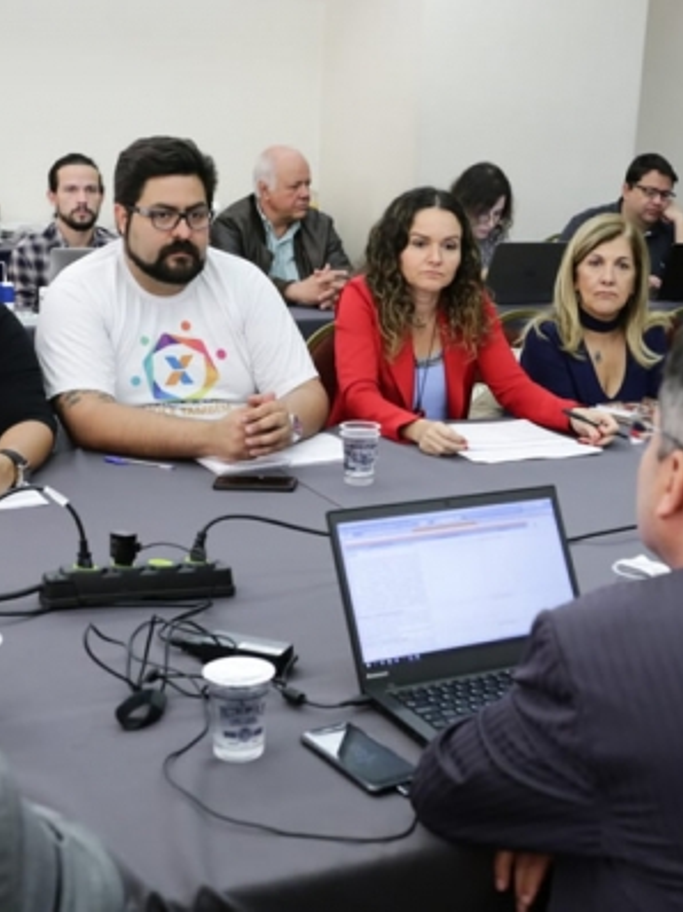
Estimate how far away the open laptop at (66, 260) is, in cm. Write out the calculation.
Edge pixels: (47, 281), (95, 248)
Physical span ≈ 17.9 cm
Apparent span = sqrt((95 - 47)^2 + (281 - 248)^2) = 58 px
Focal length ≈ 1220 px
Depth = focal length * physical span / apparent span = 1220 * 17.9 / 58 = 376.5 cm
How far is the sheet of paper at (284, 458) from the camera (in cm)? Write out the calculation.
Edge pixels: (199, 463), (342, 446)
Physical span ≈ 32.2 cm
Apparent span = sqrt((342 - 199)^2 + (463 - 446)^2) = 144 px
Depth = focal length * physical span / apparent span = 1220 * 32.2 / 144 = 272.8 cm
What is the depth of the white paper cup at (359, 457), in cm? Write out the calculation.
Edge pixels: (359, 420), (359, 485)
Physical span ≈ 13.7 cm
Apparent span = 485 - 420 = 65 px
Depth = focal length * physical span / apparent span = 1220 * 13.7 / 65 = 257.1 cm
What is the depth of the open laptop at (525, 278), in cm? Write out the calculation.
Edge pixels: (487, 273), (556, 273)
Physical span ≈ 27.0 cm
Apparent span = 556 - 487 = 69 px
Depth = focal length * physical span / apparent span = 1220 * 27.0 / 69 = 477.4 cm
